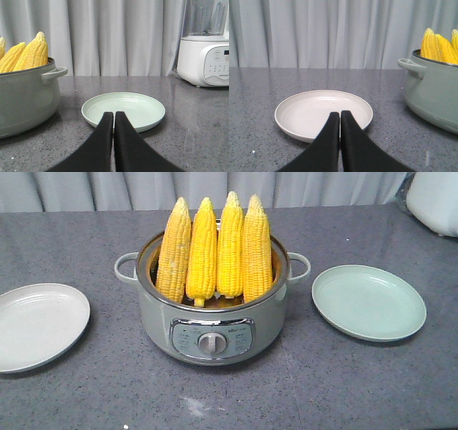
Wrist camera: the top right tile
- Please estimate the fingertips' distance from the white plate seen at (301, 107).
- The gap between the jaw tips and the white plate seen at (301, 107) is about 29.7 cm.
